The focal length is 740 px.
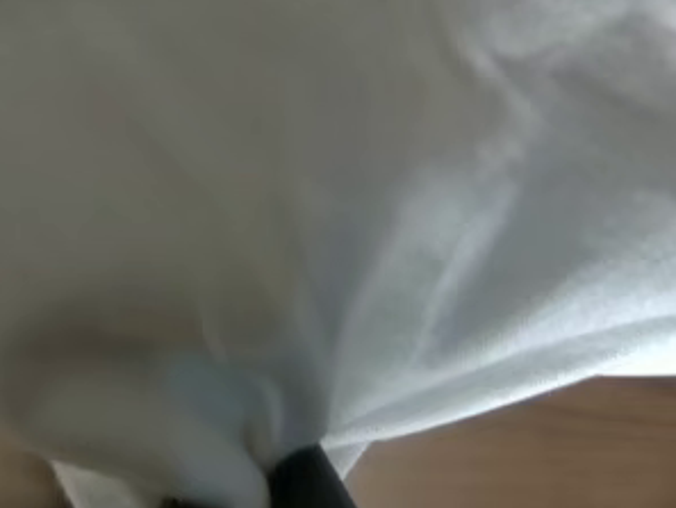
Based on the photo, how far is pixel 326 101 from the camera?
16.3 centimetres

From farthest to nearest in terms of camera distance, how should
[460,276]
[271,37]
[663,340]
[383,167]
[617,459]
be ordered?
[617,459], [663,340], [460,276], [383,167], [271,37]

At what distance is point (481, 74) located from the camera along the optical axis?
0.166m

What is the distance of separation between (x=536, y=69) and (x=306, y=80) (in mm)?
52

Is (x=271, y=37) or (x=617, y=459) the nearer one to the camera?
(x=271, y=37)

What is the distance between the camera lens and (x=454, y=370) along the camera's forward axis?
0.688ft

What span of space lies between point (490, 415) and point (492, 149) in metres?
0.121

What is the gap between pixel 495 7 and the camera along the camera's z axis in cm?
15.7

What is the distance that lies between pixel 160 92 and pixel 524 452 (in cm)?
20.2

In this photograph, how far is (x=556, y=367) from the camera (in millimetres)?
225

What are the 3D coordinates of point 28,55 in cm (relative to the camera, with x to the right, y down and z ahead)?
(-6.3, -4.0, 14.2)

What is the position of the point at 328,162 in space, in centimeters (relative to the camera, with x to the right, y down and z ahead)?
(-0.3, -2.1, 17.1)

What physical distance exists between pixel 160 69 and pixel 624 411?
20.9 cm

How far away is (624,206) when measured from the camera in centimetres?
19.5

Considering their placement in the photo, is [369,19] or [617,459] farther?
[617,459]

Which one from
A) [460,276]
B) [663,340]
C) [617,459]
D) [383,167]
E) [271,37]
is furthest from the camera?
[617,459]

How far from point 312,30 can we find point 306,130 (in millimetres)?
23

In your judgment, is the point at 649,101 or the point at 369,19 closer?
the point at 369,19

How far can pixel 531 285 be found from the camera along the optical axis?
7.89 inches

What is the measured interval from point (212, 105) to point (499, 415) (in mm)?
163

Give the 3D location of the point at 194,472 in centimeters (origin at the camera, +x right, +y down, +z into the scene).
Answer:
(-1.5, 2.3, 7.8)

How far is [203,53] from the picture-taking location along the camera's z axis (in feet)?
0.494

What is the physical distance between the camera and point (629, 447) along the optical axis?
0.977 ft
